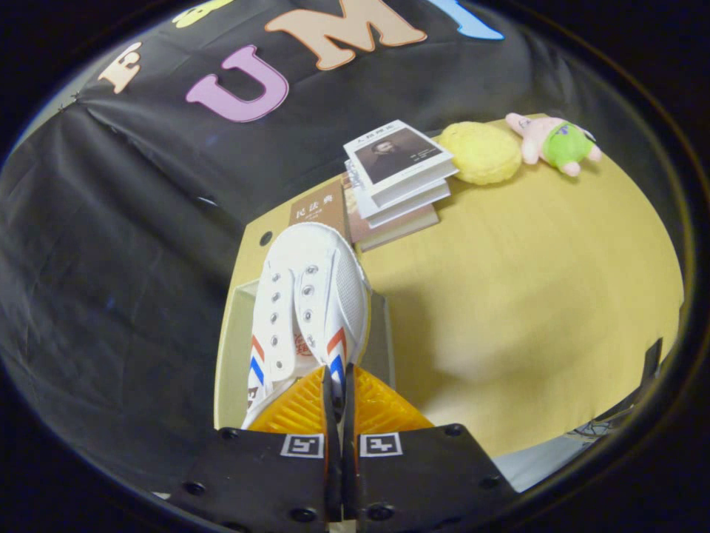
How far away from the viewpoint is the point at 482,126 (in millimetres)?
368

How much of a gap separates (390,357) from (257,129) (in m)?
0.84

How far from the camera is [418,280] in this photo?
0.41 meters

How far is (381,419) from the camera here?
0.08 metres

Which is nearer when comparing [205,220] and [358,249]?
[358,249]

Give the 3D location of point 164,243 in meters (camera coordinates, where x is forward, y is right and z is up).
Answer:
(0.671, -0.677, 0.105)

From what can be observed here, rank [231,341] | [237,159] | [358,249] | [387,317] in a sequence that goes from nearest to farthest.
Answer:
1. [231,341]
2. [387,317]
3. [358,249]
4. [237,159]

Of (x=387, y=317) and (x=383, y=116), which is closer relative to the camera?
(x=387, y=317)

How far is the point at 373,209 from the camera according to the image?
42.9 cm

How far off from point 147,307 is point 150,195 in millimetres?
465

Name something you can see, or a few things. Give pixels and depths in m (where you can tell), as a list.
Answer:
- open storage box (230, 355): 0.315 m
- white shoe (306, 310)

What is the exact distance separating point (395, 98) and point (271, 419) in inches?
32.52

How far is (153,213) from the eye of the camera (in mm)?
636

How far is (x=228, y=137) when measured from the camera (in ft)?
2.11

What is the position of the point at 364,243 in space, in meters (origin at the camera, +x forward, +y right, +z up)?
(0.478, 0.018, 0.051)

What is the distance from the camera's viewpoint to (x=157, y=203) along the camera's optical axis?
25.33 inches

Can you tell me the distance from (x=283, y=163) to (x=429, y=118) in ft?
1.74

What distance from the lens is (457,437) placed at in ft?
0.19
